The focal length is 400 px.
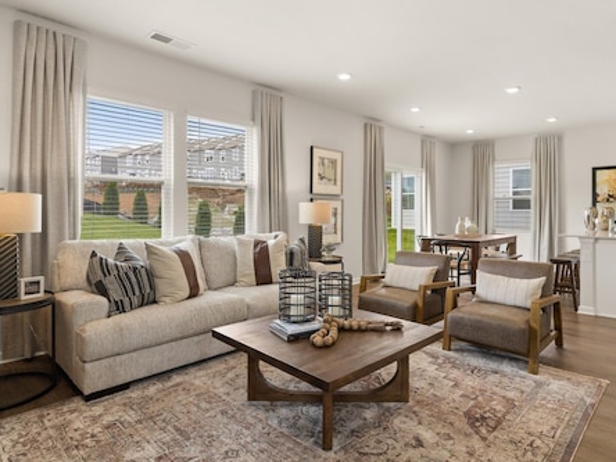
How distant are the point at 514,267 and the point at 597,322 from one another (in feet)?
5.29

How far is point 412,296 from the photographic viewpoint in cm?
358

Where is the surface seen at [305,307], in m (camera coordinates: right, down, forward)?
(-0.01, 0.46, 2.48)

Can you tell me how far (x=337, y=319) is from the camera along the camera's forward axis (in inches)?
98.8

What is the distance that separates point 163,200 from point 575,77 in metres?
4.69

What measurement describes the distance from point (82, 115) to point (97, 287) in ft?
5.26

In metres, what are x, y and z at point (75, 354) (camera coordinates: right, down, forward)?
(-1.46, 0.77, 2.63)

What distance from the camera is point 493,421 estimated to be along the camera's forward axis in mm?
2265

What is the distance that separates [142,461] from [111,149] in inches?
108

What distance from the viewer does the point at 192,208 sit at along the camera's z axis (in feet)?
14.1

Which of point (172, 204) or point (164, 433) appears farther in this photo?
point (172, 204)

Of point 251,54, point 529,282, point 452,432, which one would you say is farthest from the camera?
point 251,54

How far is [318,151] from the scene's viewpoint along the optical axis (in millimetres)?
5517

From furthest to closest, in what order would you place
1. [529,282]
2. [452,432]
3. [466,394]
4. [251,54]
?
1. [251,54]
2. [529,282]
3. [466,394]
4. [452,432]

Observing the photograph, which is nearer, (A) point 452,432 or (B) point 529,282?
(A) point 452,432

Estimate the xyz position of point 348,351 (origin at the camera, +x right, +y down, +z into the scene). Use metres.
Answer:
(0.22, 0.63, 2.14)

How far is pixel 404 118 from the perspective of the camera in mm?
6426

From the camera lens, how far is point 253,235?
4.25 meters

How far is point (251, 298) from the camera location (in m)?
3.41

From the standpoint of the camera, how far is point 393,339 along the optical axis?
232 cm

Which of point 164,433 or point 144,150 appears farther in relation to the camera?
point 144,150

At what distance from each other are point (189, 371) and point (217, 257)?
3.58 feet

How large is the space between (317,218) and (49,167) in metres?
2.69
